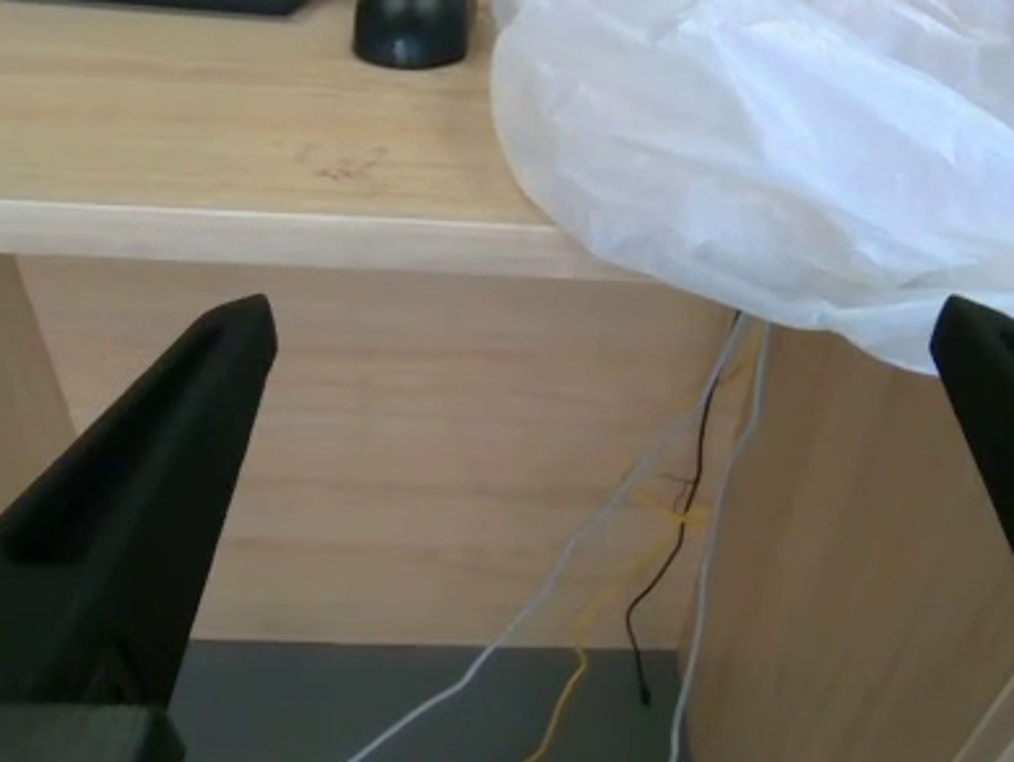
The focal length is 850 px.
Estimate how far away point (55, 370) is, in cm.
85.3
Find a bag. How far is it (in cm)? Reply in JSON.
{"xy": [828, 128], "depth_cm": 20.3}
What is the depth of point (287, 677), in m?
1.064
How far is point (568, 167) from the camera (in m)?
0.239
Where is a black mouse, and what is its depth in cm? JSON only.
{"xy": [412, 27], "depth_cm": 35.4}
